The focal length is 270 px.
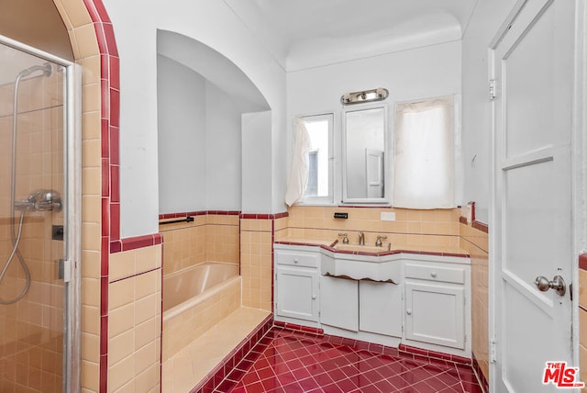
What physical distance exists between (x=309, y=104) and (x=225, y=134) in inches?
43.4

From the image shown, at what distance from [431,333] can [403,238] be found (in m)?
0.84

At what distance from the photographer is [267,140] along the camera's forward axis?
2756 mm

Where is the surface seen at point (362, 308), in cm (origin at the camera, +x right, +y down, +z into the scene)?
(61, 99, 240)

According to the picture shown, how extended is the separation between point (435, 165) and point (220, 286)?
2296 millimetres

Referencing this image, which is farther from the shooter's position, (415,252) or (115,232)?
(415,252)

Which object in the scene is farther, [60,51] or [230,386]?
[230,386]

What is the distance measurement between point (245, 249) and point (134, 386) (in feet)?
5.19

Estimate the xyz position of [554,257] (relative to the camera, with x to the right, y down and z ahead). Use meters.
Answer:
(0.97, 0.23, 1.01)

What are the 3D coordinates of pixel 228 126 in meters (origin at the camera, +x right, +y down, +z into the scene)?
(-0.79, -0.86, 3.30)

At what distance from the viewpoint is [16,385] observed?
1185 mm

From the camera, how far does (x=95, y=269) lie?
3.94 ft

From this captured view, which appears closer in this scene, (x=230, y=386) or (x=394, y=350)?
(x=230, y=386)

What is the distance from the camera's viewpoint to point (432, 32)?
2504 millimetres

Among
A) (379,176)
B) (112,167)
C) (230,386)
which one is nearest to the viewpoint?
(112,167)

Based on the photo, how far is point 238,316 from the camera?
262cm

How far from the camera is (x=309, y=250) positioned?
261 centimetres

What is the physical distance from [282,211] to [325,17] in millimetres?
1906

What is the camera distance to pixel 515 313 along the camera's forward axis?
4.43 feet

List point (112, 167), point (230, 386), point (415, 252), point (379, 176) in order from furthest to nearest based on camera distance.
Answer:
1. point (379, 176)
2. point (415, 252)
3. point (230, 386)
4. point (112, 167)

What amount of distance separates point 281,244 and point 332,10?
2203mm

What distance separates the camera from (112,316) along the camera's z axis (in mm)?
1206

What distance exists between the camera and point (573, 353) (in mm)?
905
